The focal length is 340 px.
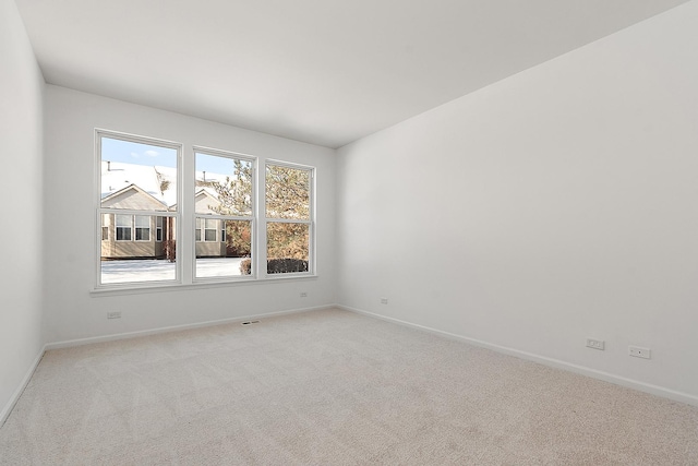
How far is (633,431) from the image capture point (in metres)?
2.12

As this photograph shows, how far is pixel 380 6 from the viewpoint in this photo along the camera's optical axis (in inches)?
100

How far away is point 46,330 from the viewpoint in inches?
145

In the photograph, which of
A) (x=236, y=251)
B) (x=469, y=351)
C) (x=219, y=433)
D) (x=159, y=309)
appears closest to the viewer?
(x=219, y=433)

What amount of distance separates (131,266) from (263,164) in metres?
2.33

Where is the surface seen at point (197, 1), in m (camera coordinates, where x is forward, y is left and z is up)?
(2.49, 1.11, 1.70)

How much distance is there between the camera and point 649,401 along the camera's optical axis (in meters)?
2.52

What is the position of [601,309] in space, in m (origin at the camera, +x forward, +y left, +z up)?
(2.93, -2.19, -0.66)

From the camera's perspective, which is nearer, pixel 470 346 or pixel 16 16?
pixel 16 16

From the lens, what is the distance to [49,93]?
3.76 m

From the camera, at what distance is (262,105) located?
4.31 meters

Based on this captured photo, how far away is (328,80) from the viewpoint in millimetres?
3668

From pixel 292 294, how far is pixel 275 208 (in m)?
1.44

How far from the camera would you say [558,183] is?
3213 mm

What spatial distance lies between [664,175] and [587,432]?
200 centimetres

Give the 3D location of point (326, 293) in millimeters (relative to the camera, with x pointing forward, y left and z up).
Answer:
(6051, 400, -1073)

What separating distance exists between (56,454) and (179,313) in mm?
2775

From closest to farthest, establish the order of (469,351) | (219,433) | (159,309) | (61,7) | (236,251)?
(219,433)
(61,7)
(469,351)
(159,309)
(236,251)

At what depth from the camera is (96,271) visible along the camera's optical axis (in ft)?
13.2

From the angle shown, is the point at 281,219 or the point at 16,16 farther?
the point at 281,219

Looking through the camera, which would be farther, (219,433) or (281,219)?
(281,219)

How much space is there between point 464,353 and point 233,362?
2.38 meters

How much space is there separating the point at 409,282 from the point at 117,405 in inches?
136
